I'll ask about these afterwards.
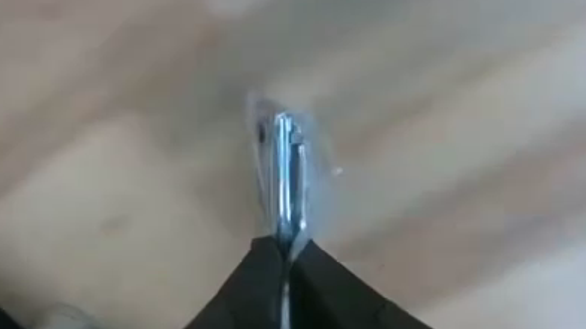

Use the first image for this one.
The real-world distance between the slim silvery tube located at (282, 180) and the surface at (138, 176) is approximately 3.6 cm.
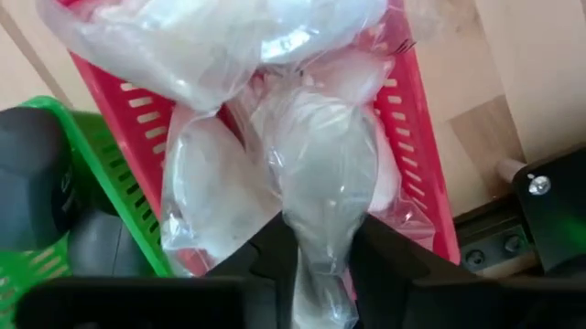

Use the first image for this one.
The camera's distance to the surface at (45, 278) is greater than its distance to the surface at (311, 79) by 2.3 cm.
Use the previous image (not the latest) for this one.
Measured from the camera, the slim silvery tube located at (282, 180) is 11.1 cm away.
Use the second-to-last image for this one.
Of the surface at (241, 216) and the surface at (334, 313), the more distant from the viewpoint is the surface at (241, 216).
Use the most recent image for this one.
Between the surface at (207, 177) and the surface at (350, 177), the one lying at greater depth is the surface at (207, 177).
